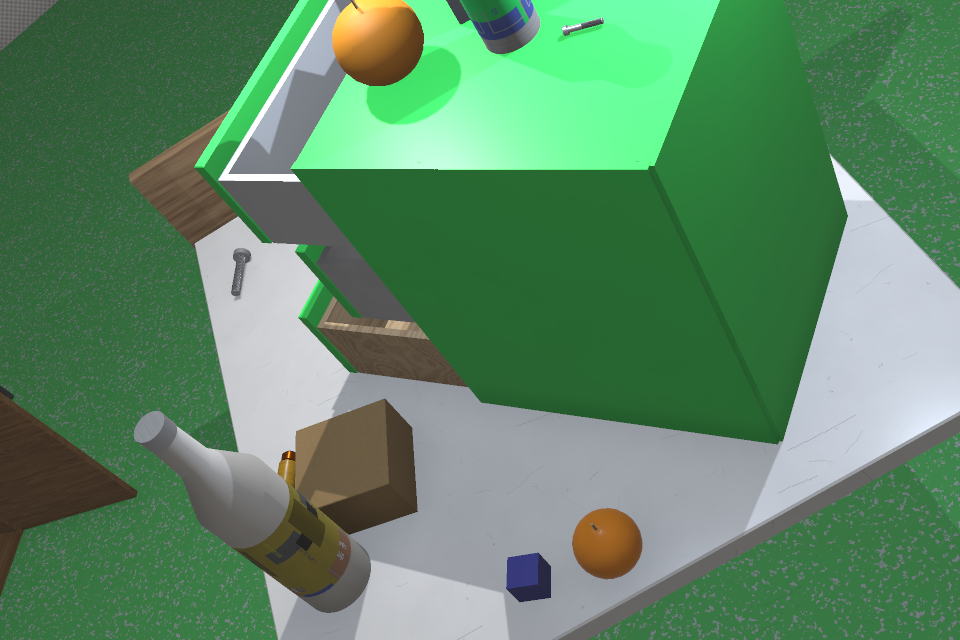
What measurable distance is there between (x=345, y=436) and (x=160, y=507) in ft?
4.25

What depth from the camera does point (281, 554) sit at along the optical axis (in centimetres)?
101.1

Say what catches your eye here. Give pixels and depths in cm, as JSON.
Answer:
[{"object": "box", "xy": [358, 467], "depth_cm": 111.2}, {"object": "bolt", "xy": [239, 269], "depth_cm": 146.4}]

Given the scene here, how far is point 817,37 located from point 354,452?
157.0cm

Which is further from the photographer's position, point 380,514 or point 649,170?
point 380,514

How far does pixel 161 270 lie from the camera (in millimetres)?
2789

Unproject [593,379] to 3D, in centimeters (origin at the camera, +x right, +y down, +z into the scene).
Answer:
(10.4, 5.5, 102.8)

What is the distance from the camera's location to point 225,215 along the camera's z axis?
5.178ft

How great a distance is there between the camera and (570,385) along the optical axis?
3.470 feet

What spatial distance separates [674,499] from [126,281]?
6.966 ft

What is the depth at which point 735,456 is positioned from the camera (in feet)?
3.31

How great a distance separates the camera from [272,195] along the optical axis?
99.1 cm

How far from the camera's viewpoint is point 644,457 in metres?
1.05

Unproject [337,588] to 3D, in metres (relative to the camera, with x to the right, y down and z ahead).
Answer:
(-0.137, 0.258, 1.074)

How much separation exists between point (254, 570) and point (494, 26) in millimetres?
1481

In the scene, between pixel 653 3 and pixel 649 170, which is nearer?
pixel 649 170

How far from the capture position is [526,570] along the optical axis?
1.00 metres

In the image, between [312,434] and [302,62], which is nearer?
[302,62]
